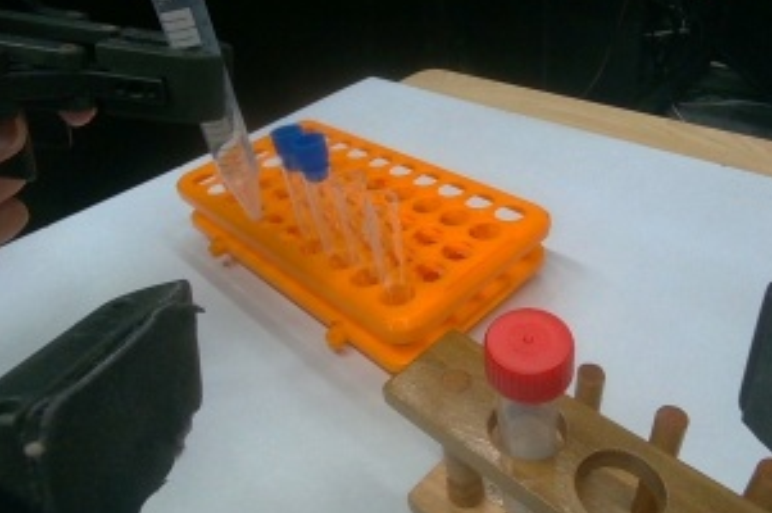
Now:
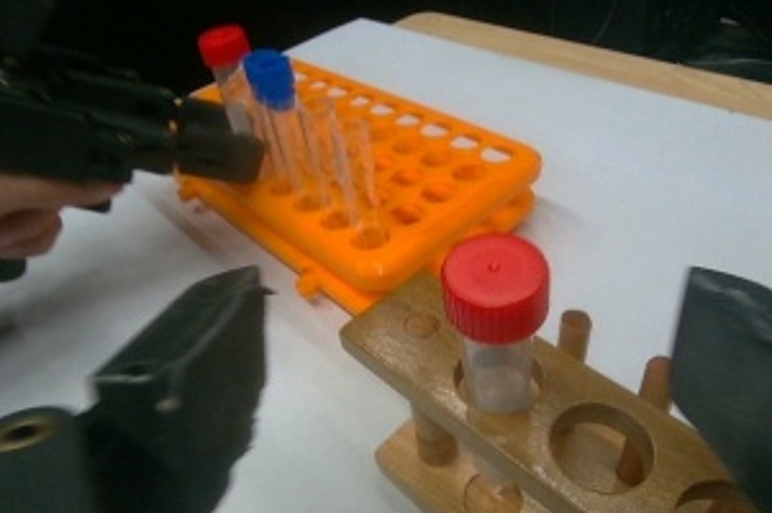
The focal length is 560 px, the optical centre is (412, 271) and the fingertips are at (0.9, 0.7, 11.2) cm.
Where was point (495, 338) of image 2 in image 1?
[531, 399]
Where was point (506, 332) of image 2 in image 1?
[540, 394]
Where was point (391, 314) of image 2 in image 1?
[427, 370]
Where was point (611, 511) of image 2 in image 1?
out of view
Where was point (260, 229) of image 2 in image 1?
[288, 283]
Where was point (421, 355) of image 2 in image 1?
[457, 408]
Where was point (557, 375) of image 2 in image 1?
[579, 425]
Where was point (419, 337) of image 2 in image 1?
[454, 392]
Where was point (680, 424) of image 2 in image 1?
[688, 468]
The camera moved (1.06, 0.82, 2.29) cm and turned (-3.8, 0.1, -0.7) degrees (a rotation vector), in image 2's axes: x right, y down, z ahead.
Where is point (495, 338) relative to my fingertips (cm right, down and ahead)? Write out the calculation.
In image 1: (531, 399)
Lens distortion: small
Without the rotation = (531, 399) rotated by (3.8, -0.1, 0.7) degrees = (527, 362)
Disparity in x = 527 - 495 = 32 px
Pixels from centre = 527 - 412 = 115 px
Depth = (focal length * move right - pixels from centre * move ahead) / disparity = (560 * 1.06 - 115 * 2.29) / 32 = (593.6 - 263.35) / 32 = 330.25 / 32 = 10.3 cm
Right of the camera = (x - centre x) * depth / focal length = (495 - 412) * 10.3 / 560 = 1.5 cm
Down from the camera = (y - centre y) * depth / focal length = (338 - 271) * 10.3 / 560 = 1.2 cm
Offset = (right, down, depth) - fingertips = (1.5, 1.2, 10.3) - (0.9, 0.7, 11.2) = (0.6, 0.5, -0.9) cm
Between the fingers? yes
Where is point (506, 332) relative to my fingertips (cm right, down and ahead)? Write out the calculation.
In image 1: (540, 394)
Lens distortion: small
Without the rotation = (540, 394) rotated by (3.8, -0.1, 0.7) degrees = (536, 357)
Disparity in x = 536 - 506 = 30 px
Pixels from centre = 536 - 412 = 124 px
Depth = (focal length * move right - pixels from centre * move ahead) / disparity = (560 * 1.06 - 124 * 2.29) / 30 = (593.6 - 283.96) / 30 = 309.64 / 30 = 10.3 cm
Right of the camera = (x - centre x) * depth / focal length = (506 - 412) * 10.3 / 560 = 1.7 cm
Down from the camera = (y - centre y) * depth / focal length = (332 - 271) * 10.3 / 560 = 1.1 cm
Offset = (right, down, depth) - fingertips = (1.7, 1.1, 10.3) - (0.9, 0.7, 11.2) = (0.8, 0.4, -0.9) cm
Between the fingers? yes
